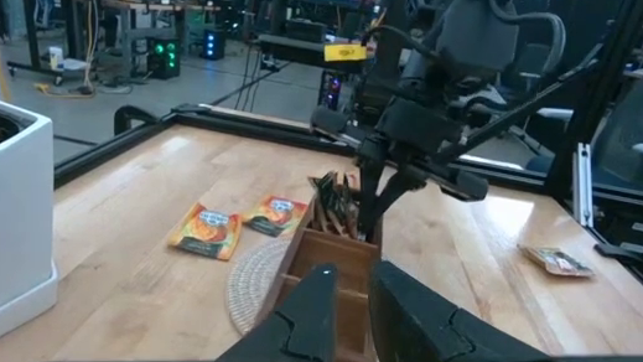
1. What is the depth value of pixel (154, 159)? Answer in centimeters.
The camera sees pixel (154, 159) at a depth of 58.1 cm.
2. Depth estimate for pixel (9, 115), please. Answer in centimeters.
The distance between the lens and pixel (9, 115) is 28.7 cm.
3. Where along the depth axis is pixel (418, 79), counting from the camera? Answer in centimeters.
Pixel (418, 79) appears at a camera distance of 38.4 cm.
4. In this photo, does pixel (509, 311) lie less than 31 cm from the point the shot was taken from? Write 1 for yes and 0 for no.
0
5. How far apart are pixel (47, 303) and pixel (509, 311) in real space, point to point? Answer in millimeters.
Measured in 3D, the distance from pixel (47, 303) to pixel (509, 311) is 411 mm.
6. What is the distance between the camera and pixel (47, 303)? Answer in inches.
Looking through the camera, pixel (47, 303) is about 11.6 in away.
